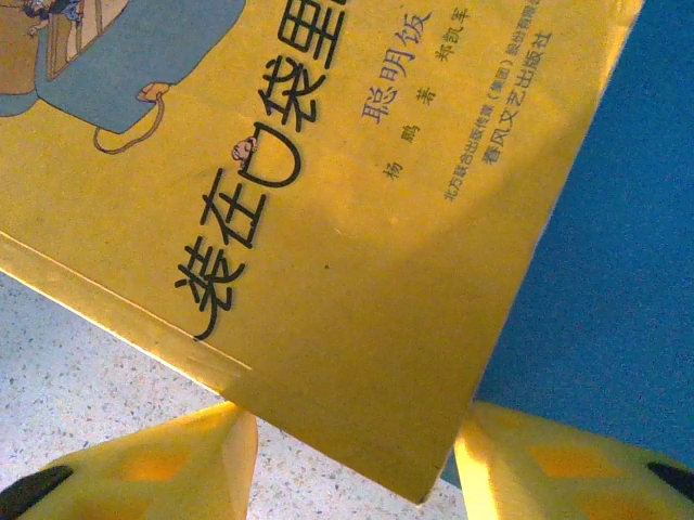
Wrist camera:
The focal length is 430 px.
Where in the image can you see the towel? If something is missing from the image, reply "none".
none
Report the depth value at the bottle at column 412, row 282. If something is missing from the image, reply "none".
none
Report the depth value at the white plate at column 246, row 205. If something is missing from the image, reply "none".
none
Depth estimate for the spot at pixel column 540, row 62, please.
The camera is 7.1 centimetres from the spot at pixel column 540, row 62.
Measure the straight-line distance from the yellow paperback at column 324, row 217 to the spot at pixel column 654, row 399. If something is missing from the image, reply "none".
Straight line: 8.2 centimetres.
